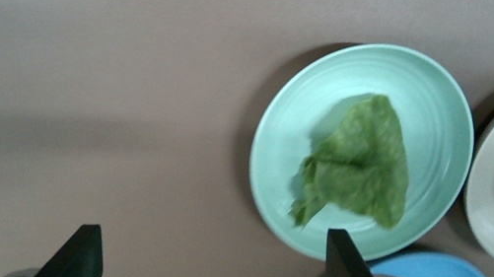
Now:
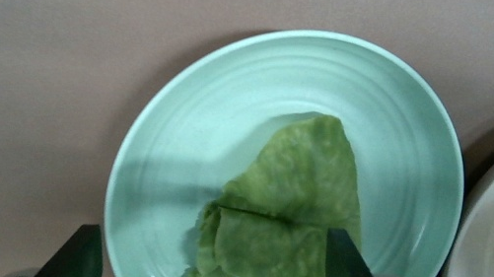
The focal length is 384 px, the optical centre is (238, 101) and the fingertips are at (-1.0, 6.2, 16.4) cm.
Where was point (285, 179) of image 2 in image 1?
[356, 138]
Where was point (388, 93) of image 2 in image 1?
[418, 76]
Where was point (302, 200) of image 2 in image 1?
[367, 149]
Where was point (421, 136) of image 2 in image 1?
[442, 103]
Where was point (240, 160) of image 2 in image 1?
[326, 128]
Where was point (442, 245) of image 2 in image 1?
[461, 173]
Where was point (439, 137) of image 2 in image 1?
[454, 102]
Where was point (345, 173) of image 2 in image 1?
[394, 130]
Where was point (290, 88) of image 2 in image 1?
[354, 79]
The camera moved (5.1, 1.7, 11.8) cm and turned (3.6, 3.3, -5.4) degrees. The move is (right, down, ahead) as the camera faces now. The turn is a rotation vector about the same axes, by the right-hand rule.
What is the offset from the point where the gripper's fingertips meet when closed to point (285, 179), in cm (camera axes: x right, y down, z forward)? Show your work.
In image 1: (356, 138)
Lens distortion: small
Without the rotation = (356, 138) rotated by (-3.6, -3.3, 5.4) degrees = (328, 172)
Disparity in x = 328 − 285 = 43 px
Pixels from centre = 328 − 238 = 90 px
Depth = (focal length × move right − pixels from centre × move ahead) ÷ disparity = (384 × 5.1 − 90 × 11.8) ÷ 43 = (1958.4 − 1062) ÷ 43 = 896.4 ÷ 43 = 20.8 cm
Right of the camera = (x − centre x) × depth ÷ focal length = (285 − 238) × 20.8 ÷ 384 = 2.5 cm
Down from the camera = (y − centre y) × depth ÷ focal length = (179 − 101) × 20.8 ÷ 384 = 4.2 cm
From the fingertips = (right, down, depth) − fingertips = (2.5, 4.2, 20.8) − (-1.0, 6.2, 16.4) = (3.5, -2.0, 4.4) cm
Between the fingers? no
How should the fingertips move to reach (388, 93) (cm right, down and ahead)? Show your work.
In image 1: (418, 76)
Lens distortion: small
Without the rotation = (418, 76) rotated by (-3.6, -3.3, 5.4) degrees = (392, 116)
Disparity in y = 116 − 93 = 23 px
Pixels from centre = 116 − 101 = 15 px
Depth = (focal length × move down − pixels from centre × move ahead) ÷ disparity = (384 × 1.7 − 15 × 11.8) ÷ 23 = (652.8 − 177) ÷ 23 = 475.8 ÷ 23 = 20.7 cm
Right of the camera = (x − centre x) × depth ÷ focal length = (388 − 238) × 20.7 ÷ 384 = 8.1 cm
Down from the camera = (y − centre y) × depth ÷ focal length = (93 − 101) × 20.7 ÷ 384 = -0.4 cm
From the fingertips = (right, down, depth) − fingertips = (8.1, -0.4, 20.7) − (-1.0, 6.2, 16.4) = (9.1, -6.6, 4.3) cm
Between the fingers? no
